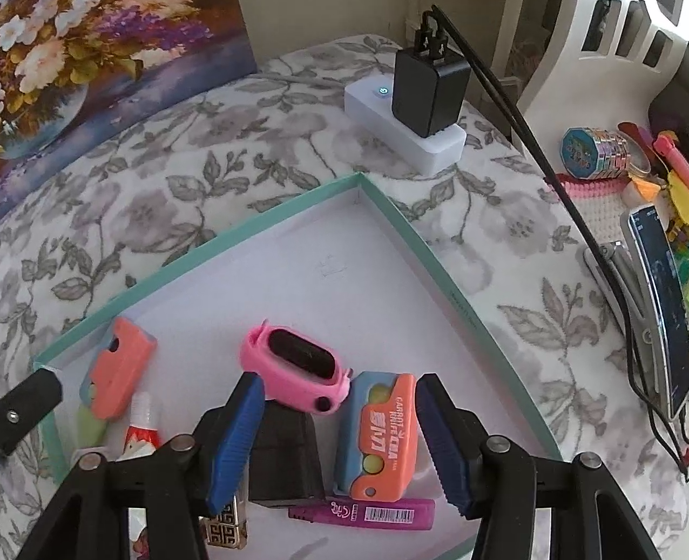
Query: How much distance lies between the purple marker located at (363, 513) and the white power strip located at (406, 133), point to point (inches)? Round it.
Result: 10
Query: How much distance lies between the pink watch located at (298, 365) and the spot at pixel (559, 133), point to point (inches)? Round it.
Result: 13
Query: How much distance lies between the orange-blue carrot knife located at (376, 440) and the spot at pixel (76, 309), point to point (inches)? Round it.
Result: 10
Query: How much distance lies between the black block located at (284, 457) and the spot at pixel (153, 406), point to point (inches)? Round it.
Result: 4
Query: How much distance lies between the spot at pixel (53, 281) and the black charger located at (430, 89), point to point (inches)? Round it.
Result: 14
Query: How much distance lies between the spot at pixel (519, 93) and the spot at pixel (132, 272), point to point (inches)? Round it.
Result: 18
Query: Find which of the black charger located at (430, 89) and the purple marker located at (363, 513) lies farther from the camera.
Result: black charger
